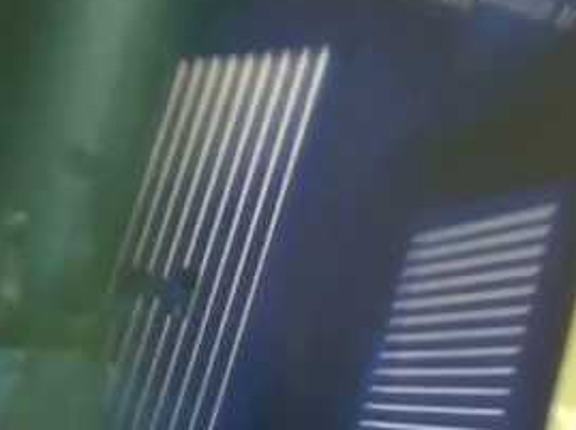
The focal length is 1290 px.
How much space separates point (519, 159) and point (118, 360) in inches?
5.35

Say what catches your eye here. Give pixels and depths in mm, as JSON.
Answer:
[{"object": "book", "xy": [281, 302], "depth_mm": 379}]

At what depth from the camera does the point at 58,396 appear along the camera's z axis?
0.37 meters

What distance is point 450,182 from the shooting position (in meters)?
0.39

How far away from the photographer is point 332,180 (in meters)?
0.39

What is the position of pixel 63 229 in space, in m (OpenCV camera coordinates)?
(-0.064, 0.005, 0.382)

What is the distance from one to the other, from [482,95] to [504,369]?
8.6cm

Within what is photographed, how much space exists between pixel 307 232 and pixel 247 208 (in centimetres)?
1.9

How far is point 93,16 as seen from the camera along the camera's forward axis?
0.40 meters

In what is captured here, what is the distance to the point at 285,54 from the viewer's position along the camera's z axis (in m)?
0.40

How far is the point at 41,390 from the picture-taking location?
1.210ft

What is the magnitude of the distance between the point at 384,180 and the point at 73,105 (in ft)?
0.31

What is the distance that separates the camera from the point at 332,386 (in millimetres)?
375

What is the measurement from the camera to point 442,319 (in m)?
0.38

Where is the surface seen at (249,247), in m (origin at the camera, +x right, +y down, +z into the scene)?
(-0.011, 0.009, 0.383)
